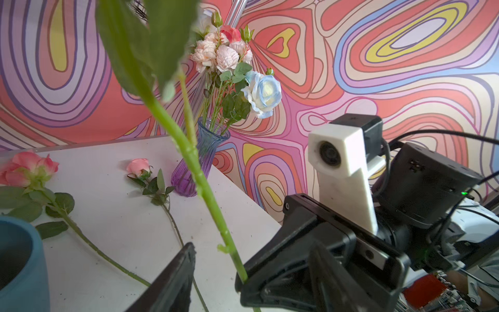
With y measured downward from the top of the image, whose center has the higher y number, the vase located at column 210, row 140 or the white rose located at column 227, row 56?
the vase
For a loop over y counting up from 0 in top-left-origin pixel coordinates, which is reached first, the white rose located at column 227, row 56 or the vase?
the white rose
